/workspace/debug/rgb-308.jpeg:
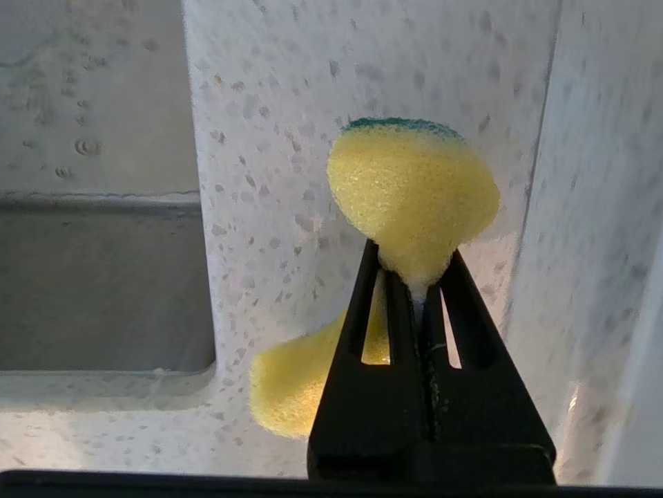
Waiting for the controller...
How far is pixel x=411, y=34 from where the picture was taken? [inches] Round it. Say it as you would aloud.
Five inches
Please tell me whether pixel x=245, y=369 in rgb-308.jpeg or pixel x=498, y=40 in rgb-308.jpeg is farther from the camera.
Pixel x=245, y=369 in rgb-308.jpeg
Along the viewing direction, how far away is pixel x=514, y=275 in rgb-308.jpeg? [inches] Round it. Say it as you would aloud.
Six inches
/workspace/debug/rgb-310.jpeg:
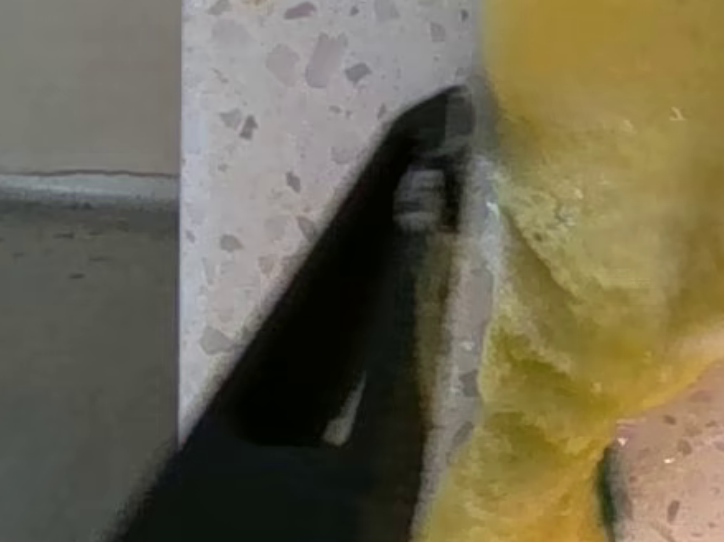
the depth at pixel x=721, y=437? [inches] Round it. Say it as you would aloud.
Seven inches
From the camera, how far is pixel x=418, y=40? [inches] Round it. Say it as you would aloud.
Six inches
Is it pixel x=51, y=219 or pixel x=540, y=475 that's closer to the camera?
Pixel x=540, y=475
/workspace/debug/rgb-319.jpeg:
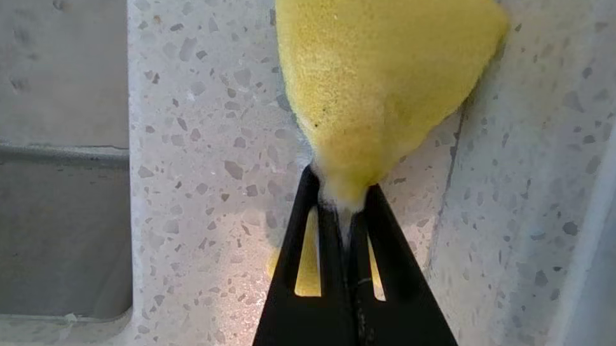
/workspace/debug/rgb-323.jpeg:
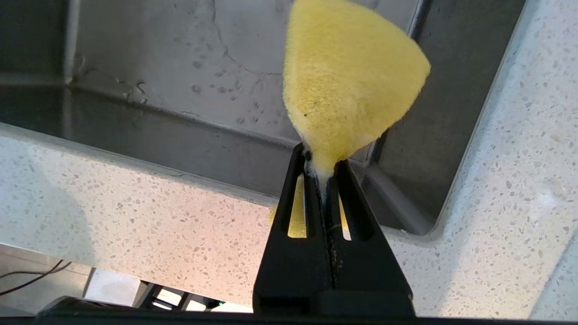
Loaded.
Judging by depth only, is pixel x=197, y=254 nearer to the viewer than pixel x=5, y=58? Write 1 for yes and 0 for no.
1
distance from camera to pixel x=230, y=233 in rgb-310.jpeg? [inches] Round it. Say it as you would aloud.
Seven inches
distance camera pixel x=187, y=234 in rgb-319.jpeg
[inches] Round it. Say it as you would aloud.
Six inches
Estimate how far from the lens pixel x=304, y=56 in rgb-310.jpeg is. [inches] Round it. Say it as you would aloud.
Six inches
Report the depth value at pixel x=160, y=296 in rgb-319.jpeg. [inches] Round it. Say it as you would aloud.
Six inches
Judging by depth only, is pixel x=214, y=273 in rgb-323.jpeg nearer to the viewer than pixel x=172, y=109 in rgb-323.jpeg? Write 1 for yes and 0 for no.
1
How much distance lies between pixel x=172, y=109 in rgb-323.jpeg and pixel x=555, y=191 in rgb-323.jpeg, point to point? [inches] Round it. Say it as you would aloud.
Eighteen inches
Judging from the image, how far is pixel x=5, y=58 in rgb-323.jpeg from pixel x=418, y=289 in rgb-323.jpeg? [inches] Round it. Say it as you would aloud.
Twenty inches
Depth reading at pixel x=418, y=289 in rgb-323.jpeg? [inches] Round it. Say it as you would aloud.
Ten inches
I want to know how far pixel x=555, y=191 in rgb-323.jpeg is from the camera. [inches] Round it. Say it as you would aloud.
Ten inches
